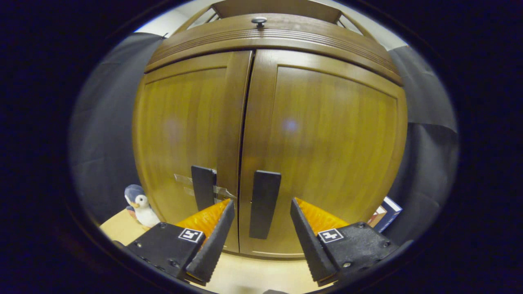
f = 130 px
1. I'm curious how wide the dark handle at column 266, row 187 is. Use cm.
3.0 centimeters.
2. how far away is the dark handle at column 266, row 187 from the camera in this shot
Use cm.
14.9 centimeters.
